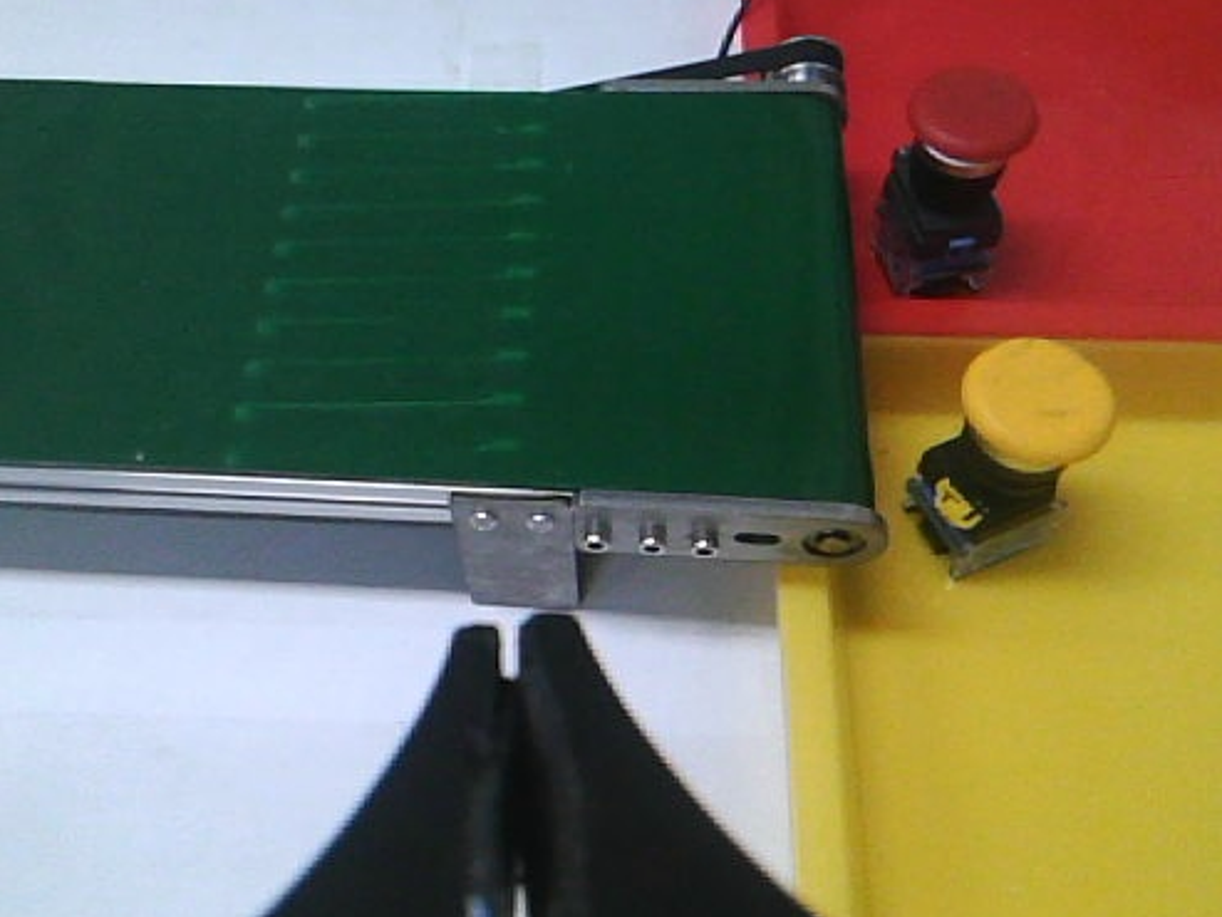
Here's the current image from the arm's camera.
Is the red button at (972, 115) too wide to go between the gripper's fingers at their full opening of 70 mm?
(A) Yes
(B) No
(B)
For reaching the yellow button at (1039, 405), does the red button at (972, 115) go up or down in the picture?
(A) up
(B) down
(B)
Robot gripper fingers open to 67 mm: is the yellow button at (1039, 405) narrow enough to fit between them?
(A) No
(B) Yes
(B)
